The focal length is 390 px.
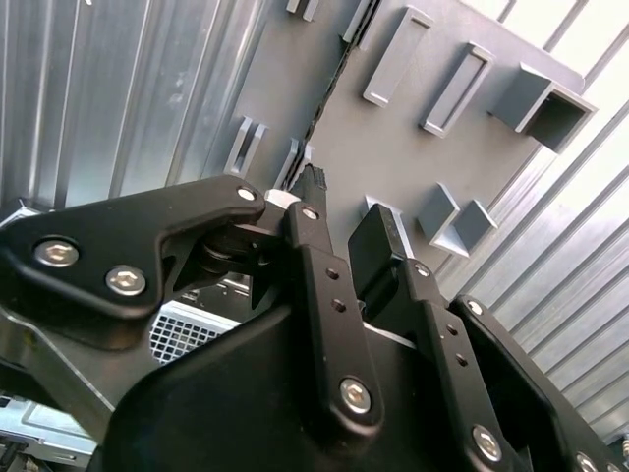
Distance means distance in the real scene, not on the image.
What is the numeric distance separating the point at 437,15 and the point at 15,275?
10.15 inches

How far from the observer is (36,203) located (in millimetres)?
316

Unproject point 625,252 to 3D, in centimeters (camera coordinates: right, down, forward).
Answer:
(27.7, 1.7, 34.2)

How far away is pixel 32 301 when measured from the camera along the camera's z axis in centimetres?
6.3

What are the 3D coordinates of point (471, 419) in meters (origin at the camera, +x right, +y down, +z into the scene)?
(0.030, 0.035, 0.072)

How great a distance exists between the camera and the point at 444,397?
76 millimetres

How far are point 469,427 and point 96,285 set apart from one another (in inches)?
2.77

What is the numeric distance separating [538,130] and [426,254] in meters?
0.127

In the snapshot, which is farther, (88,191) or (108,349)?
(88,191)

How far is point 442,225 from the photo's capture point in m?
0.274

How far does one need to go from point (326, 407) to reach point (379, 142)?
243 millimetres

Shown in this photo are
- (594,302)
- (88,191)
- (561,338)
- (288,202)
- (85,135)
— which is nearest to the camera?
(288,202)

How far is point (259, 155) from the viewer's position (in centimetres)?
28.8

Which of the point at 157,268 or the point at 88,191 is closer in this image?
the point at 157,268

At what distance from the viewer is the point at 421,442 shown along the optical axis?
0.234 ft

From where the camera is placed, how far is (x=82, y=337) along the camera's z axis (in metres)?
0.066

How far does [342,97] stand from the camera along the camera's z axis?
0.870 feet

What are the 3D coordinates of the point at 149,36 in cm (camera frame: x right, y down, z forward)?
(-10.6, -12.7, 25.0)

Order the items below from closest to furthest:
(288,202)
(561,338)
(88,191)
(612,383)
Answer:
1. (288,202)
2. (88,191)
3. (561,338)
4. (612,383)

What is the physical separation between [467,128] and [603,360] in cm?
32.8

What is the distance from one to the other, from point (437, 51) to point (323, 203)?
172 millimetres

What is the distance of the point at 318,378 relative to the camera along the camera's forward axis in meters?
0.066

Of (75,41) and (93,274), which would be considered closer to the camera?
(93,274)
